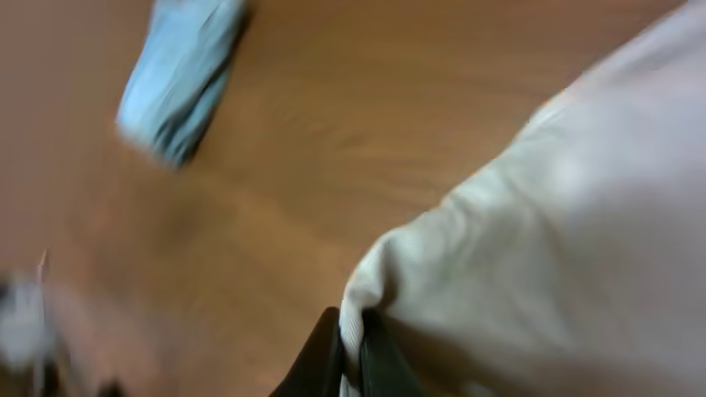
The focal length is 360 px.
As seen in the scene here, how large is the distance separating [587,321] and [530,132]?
0.152 meters

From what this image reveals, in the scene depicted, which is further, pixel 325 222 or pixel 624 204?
pixel 325 222

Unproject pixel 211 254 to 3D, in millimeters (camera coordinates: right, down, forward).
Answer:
(-193, 80, 497)

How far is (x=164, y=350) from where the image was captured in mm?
511

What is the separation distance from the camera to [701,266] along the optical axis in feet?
0.764

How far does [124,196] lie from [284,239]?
0.412 metres

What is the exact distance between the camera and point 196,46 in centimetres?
54.7

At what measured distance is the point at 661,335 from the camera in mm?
234

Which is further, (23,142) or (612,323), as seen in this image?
(23,142)

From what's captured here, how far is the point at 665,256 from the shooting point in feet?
0.792

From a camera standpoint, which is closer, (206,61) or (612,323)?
(612,323)

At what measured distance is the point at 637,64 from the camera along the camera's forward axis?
272 mm

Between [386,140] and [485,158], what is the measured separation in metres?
0.106

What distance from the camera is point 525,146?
30.0 centimetres

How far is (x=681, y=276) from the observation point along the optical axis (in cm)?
23.6

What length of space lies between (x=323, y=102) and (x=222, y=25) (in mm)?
226

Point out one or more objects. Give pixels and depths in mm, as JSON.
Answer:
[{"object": "cream shorts", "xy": [552, 221], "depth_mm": 278}]

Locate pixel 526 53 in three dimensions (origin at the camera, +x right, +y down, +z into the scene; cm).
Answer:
(16.1, -13.0, 32.2)
